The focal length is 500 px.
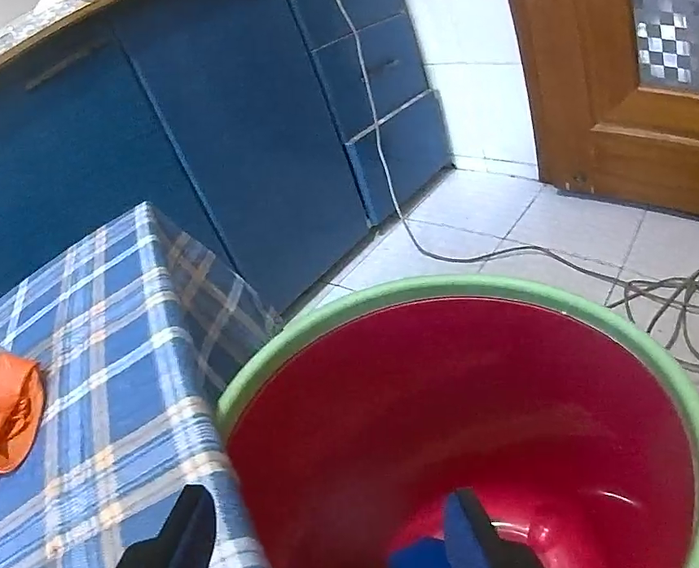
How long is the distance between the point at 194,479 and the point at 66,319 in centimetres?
23.3

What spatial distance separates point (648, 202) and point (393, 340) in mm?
1090

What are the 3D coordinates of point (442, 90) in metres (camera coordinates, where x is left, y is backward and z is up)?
(-0.263, -1.334, 0.558)

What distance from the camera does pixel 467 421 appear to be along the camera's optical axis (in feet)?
1.08

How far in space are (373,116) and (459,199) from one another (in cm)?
34.3

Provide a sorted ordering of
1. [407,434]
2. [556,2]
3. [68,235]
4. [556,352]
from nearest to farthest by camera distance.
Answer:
[556,352] < [407,434] < [68,235] < [556,2]

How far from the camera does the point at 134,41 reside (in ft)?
2.39

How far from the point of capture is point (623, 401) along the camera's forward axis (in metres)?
0.23

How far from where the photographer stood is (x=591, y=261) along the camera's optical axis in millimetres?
1028

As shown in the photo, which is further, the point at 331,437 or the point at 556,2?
the point at 556,2

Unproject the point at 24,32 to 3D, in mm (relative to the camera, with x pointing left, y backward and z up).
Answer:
(529, -633, 453)

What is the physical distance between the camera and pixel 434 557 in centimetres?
33.8

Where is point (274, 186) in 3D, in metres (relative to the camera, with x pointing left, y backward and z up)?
(0.155, -1.027, 0.207)

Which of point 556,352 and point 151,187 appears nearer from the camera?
point 556,352

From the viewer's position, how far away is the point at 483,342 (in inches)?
11.15

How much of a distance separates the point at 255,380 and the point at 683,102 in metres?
1.09

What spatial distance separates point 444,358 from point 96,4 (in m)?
0.78

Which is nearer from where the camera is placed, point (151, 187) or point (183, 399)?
point (183, 399)

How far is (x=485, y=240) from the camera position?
1.19m

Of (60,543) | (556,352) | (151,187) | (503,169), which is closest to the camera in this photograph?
(60,543)

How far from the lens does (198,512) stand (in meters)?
0.10

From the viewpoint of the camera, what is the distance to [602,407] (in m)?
0.24

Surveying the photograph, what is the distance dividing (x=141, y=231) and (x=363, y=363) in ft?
0.83
